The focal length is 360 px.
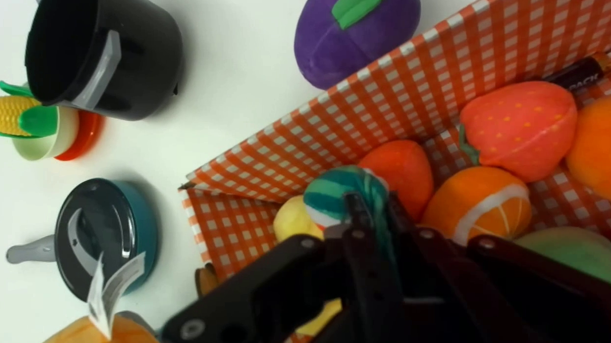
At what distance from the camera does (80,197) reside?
0.334 metres

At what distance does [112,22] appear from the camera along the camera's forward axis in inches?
10.07

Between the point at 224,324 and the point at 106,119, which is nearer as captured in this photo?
the point at 224,324

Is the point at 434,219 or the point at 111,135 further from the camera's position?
the point at 111,135

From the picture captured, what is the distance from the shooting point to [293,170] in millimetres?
198

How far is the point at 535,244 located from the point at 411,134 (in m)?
0.081

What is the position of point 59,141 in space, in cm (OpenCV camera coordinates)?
(-24.0, -2.9, 35.1)

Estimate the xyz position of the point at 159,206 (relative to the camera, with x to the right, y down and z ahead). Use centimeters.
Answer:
(-13.5, 3.2, 33.2)

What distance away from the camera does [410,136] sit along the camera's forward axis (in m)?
0.208

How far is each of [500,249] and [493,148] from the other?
79 mm

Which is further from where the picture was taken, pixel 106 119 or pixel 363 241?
pixel 106 119

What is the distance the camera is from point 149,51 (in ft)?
0.935

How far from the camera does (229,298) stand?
95 millimetres

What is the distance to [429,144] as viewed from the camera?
0.729 ft

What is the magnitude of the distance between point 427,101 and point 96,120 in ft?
1.107

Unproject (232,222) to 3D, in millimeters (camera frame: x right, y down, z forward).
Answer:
(-40, 28, 200)

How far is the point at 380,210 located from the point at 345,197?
0.67 inches

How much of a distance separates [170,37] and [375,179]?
0.773 feet

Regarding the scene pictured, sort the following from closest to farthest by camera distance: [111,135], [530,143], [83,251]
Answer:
[530,143], [83,251], [111,135]

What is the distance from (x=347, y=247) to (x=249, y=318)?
0.041m

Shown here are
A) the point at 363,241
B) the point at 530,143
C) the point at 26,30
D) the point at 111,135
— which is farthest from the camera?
the point at 26,30

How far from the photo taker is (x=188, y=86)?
32.9cm

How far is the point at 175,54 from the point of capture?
12.21 inches
